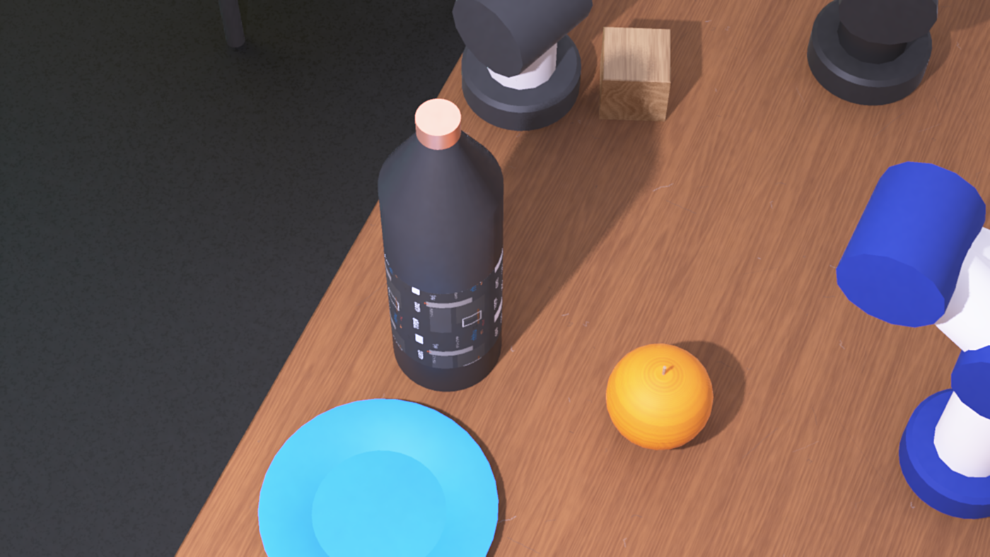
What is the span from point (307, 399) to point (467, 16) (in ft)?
1.12

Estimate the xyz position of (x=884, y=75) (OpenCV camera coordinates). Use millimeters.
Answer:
(337, -176, 1520)

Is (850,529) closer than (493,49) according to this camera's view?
Yes

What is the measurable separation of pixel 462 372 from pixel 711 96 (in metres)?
0.36

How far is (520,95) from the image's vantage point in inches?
59.37

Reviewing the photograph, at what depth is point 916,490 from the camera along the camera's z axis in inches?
53.07

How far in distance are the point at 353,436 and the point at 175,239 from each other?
45.67 inches

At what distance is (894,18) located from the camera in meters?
1.45

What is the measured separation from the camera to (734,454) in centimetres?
137.3

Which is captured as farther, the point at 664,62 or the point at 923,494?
the point at 664,62

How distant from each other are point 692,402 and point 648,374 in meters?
0.04

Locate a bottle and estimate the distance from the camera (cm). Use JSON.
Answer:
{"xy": [443, 251], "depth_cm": 121.8}

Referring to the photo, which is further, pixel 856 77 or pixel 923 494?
pixel 856 77

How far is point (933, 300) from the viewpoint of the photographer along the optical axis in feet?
3.75

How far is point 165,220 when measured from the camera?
2.48 m

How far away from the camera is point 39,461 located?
2.29 meters

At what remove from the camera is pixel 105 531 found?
223.9 cm

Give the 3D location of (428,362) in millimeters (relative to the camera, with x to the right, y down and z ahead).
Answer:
(-52, 66, 1362)
